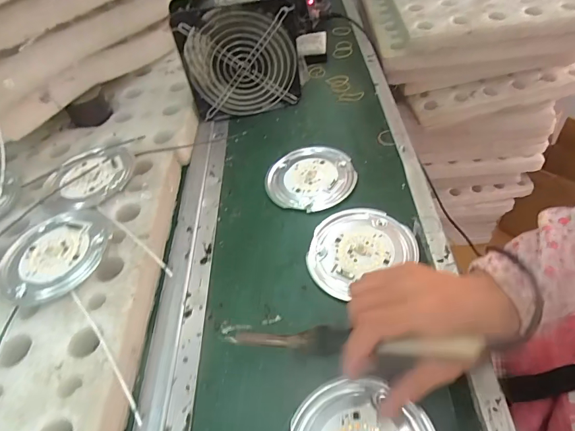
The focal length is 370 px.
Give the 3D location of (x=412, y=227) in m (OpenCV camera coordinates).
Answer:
(0.131, 0.012, 0.375)

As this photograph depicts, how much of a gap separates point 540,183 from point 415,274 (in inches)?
37.62

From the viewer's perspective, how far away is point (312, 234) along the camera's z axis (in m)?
0.39

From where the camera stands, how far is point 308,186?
434 millimetres

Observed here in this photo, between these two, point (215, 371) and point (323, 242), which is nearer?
point (215, 371)

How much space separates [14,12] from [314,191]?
0.39 metres

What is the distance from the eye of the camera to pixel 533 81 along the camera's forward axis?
721 millimetres

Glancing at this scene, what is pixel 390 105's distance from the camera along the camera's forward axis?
0.52 meters

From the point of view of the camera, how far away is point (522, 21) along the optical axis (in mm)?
588

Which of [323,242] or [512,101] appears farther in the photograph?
[512,101]

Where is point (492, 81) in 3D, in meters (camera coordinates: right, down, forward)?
(0.425, -0.277, 0.731)

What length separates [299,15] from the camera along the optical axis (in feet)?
2.19

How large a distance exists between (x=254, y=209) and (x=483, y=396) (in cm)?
28.1

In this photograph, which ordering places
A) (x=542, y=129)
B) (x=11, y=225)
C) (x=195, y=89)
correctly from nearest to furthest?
(x=11, y=225)
(x=195, y=89)
(x=542, y=129)

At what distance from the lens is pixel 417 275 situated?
26.4cm

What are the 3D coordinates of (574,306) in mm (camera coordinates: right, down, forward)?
(206, 65, 251)

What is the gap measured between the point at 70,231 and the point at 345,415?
312mm

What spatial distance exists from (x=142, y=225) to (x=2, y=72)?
0.24 metres

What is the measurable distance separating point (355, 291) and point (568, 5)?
0.69 meters

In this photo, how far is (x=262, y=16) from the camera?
17.88 inches

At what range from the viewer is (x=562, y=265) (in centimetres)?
25.6

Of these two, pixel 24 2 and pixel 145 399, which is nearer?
pixel 145 399

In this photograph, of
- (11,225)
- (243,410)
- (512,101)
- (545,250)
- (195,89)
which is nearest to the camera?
(545,250)
